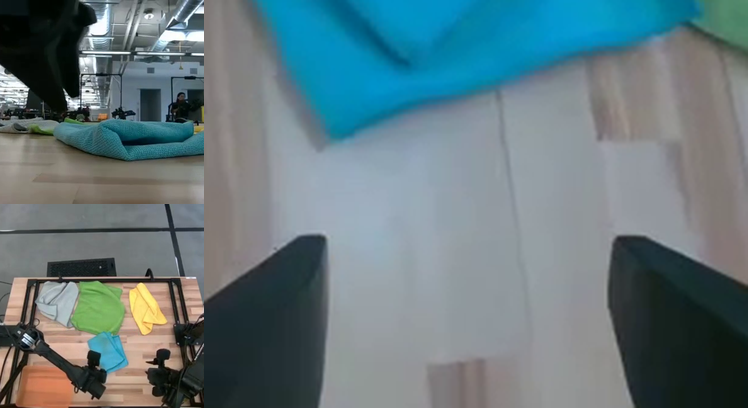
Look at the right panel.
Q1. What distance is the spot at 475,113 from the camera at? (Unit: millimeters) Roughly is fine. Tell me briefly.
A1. About 309 mm.

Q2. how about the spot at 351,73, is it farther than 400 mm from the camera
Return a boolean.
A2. false

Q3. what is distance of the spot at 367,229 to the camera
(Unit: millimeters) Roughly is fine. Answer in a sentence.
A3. It's roughly 281 mm from the lens.

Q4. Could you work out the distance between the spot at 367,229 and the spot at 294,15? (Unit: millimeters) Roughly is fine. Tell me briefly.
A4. Roughly 81 mm.

